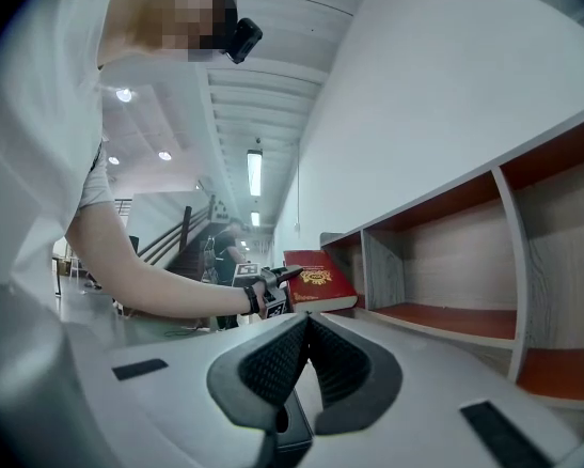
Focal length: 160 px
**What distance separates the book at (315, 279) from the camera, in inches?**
Estimated at 17.6 inches.

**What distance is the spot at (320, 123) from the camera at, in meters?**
Maybe 1.244 meters.

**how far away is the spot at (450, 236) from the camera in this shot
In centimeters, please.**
I'd estimate 25.2 centimeters.

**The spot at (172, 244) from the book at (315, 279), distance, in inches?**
Around 198.6 inches.

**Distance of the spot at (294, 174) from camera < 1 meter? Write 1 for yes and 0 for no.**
0

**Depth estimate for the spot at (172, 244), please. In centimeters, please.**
Close to 409.2 centimeters.

